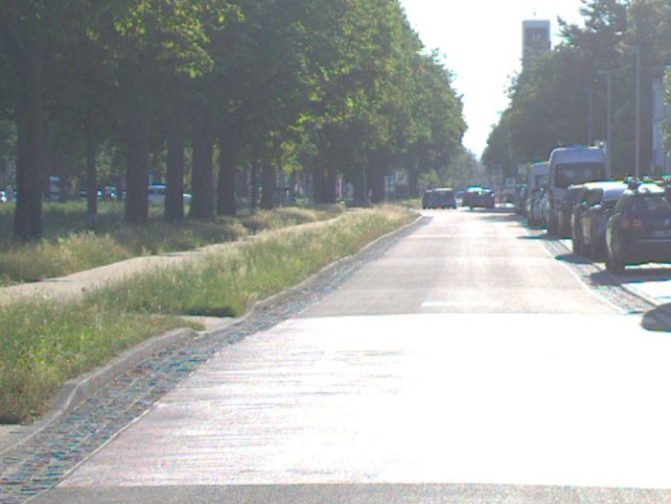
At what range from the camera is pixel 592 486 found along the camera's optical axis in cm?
1613

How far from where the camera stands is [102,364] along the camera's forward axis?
23.4m

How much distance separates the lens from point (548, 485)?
16.1 m

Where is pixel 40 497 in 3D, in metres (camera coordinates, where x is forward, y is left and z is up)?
(15.59, 1.39, -1.15)

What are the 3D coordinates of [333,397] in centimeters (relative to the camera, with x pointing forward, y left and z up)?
(2208, 1, -97)

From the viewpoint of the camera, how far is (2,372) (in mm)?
21374

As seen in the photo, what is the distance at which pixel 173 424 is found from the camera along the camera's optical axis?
65.6 ft

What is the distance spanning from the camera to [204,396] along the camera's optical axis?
22294 millimetres

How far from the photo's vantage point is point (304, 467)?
17.0m

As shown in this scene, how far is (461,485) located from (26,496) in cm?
209

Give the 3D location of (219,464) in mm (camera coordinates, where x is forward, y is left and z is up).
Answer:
(17189, 607, -1096)

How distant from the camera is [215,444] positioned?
60.9 ft

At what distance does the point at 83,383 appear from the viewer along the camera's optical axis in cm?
2199
